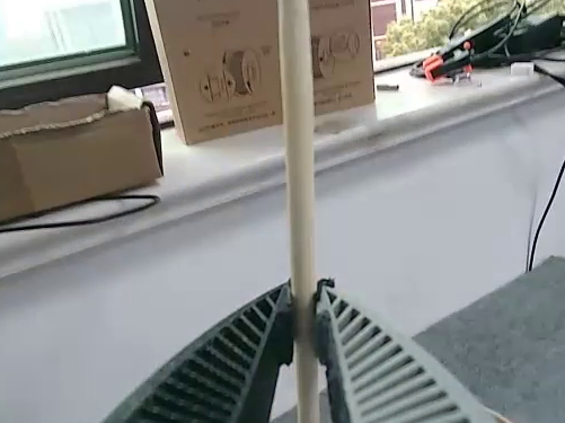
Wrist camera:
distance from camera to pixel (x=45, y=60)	638 mm
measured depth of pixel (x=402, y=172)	481 mm
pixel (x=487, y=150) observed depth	531 mm
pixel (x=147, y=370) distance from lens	411 mm
